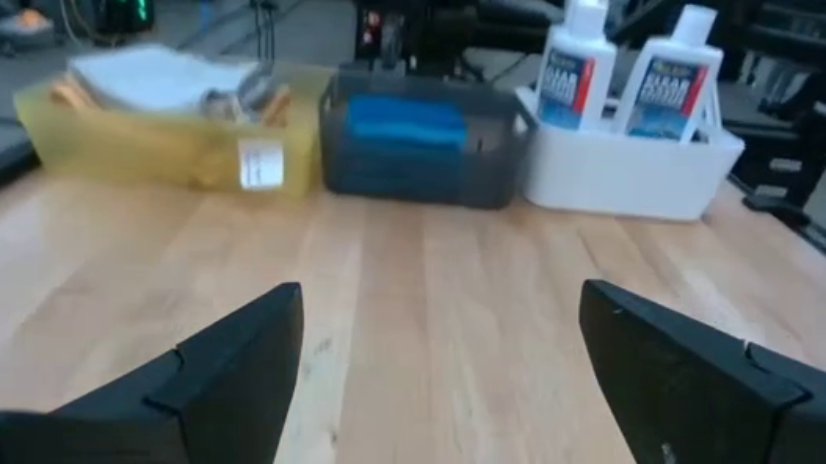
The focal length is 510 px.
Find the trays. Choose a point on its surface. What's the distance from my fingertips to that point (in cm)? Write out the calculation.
Where the fingertips would meet: at (440, 297), depth ≈ 11.0 cm
Trays: at (425, 157), depth ≈ 44.9 cm
Forward = object depth − fingertip depth = 44.9 − 11.0 = 33.9 cm
Right of the fingertips ≈ 1.9 cm
Down from the fingertips ≈ -6.5 cm
Distance = √(forward² + right² + down²) = √(33.9² + 1.9² + (-6.5)²) = 34.6 cm
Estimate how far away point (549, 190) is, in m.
0.48
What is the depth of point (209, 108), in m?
0.42
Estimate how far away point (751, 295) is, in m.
0.39
